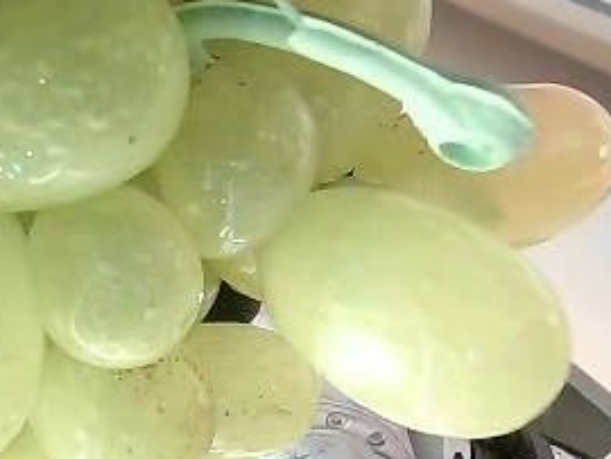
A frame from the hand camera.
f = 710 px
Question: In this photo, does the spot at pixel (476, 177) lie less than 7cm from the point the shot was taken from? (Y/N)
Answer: N.

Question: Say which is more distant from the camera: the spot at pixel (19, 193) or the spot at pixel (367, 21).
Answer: The spot at pixel (367, 21), by depth.

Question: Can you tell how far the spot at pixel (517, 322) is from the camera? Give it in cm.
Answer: Roughly 10.2cm from the viewpoint.

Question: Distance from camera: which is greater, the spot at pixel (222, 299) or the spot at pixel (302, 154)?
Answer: The spot at pixel (222, 299).

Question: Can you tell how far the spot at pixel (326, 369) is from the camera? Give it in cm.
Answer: Approximately 10.4cm.

